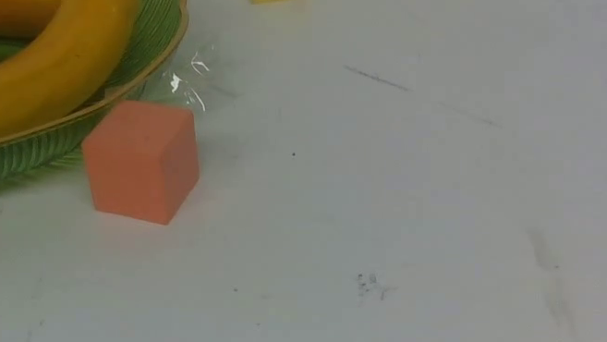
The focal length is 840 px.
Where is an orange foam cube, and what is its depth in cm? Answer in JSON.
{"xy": [139, 152], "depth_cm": 33.1}
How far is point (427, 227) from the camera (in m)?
0.336
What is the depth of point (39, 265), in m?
0.340
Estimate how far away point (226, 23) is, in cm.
47.9
